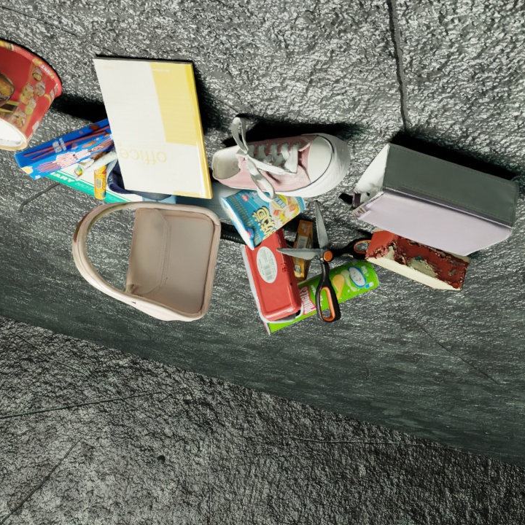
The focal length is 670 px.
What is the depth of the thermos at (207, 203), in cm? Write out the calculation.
Opposite edges: (170, 196), (228, 216)
Physical size parallel to the image plane ≈ 10.6 cm
Size in the image = √((228 − 170)² + (216 − 196)²) = 61 px
Distance from the camera = focal length × physical size / size in the image = 670 × 10.6 / 61 = 116.4 cm
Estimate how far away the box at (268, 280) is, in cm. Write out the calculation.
Opposite edges: (263, 239), (284, 318)
Physical size parallel to the image plane ≈ 14.9 cm
Size in the image = √((284 − 263)² + (318 − 239)²) = 82 px
Distance from the camera = focal length × physical size / size in the image = 670 × 14.9 / 82 = 121.7 cm
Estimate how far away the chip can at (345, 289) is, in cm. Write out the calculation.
Opposite edges: (264, 323), (376, 274)
Physical size parallel to the image plane ≈ 23.5 cm
Size in the image = √((376 − 264)² + (323 − 274)²) = 122 px
Distance from the camera = focal length × physical size / size in the image = 670 × 23.5 / 122 = 129.1 cm
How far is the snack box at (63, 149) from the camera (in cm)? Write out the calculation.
Opposite edges: (19, 167), (110, 133)
Physical size parallel to the image plane ≈ 14.9 cm
Size in the image = √((110 − 19)² + (167 − 133)²) = 97 px
Distance from the camera = focal length × physical size / size in the image = 670 × 14.9 / 97 = 102.9 cm
